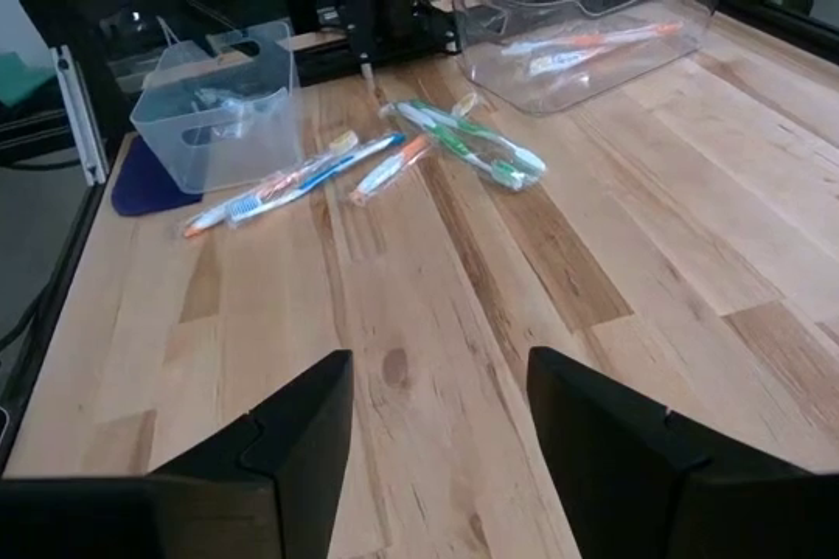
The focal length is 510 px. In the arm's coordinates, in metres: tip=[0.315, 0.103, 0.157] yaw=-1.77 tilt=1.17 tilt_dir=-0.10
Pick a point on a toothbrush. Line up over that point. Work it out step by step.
Toothbrush: at (255, 207)
Spot straight below the gripper: below the picture
Offset right in the picture: about -0.180 m
Offset up in the picture: about 0.299 m
Picture right, in the arm's axes = (cos(yaw), sin(yaw)) = (cos(-1.77), sin(-1.77)) = (-0.198, -0.980)
Picture up, in the arm's axes = (-sin(yaw), cos(yaw)) = (0.980, -0.198)
Move = offset right * picture right + offset up * picture up = -0.180 * (-0.198, -0.980) + 0.299 * (0.980, -0.198) = (0.329, 0.117) m
Goal = tip + move = (0.315, 0.103) + (0.329, 0.117) = (0.644, 0.220) m
Distance to move = sqrt(0.329^2 + 0.117^2) = 0.349 m
Already lined up (within 0.02 m)? 0.349 >= 0.02, so no
